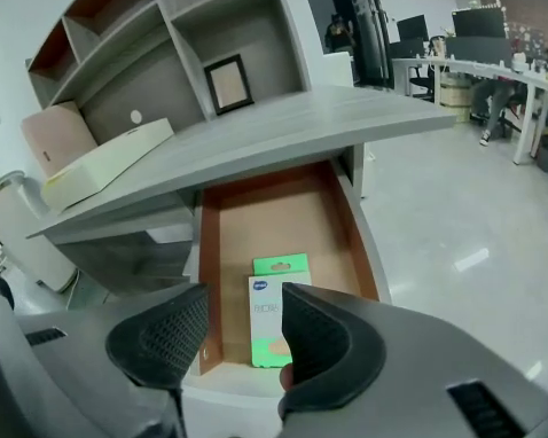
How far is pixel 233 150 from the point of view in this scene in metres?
0.139

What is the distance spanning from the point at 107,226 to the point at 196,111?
1.394 feet

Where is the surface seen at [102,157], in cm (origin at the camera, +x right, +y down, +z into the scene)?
(-29.6, -10.0, 20.2)

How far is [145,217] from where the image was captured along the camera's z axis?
0.218m

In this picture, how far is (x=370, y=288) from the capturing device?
0.157 metres

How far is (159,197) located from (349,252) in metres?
0.252

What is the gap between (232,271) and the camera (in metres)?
0.237

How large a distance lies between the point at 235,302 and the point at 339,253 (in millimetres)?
147

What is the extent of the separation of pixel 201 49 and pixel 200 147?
0.429 m

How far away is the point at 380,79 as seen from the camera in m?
2.064

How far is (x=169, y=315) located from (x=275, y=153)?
11.6 centimetres

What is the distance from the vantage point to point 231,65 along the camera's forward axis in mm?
363

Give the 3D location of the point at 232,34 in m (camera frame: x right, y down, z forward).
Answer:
(-0.096, -0.500, 0.309)

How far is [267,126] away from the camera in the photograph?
6.82 inches

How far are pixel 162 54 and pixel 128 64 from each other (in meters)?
0.129

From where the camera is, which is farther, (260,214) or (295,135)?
(260,214)

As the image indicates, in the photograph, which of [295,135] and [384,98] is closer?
[295,135]

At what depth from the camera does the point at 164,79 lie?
0.366 metres

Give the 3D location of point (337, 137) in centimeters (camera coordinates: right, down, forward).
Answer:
(4.6, -5.6, 11.1)

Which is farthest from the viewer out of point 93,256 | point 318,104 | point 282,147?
point 93,256

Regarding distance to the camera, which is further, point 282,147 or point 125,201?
point 125,201

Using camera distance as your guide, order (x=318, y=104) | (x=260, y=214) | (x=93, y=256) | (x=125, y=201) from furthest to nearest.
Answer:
(x=93, y=256), (x=260, y=214), (x=318, y=104), (x=125, y=201)

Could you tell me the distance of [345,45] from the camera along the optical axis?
6.778 ft
